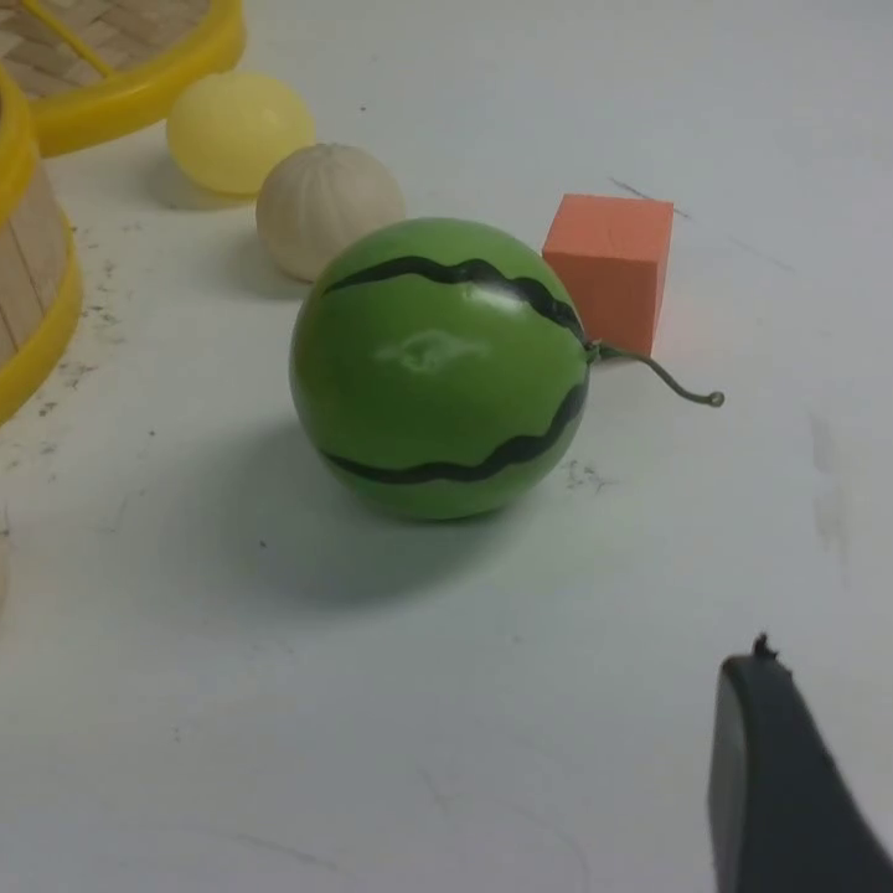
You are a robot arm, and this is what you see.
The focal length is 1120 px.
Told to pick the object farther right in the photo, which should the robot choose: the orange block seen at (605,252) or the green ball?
the orange block
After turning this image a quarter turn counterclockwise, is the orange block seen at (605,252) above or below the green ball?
above
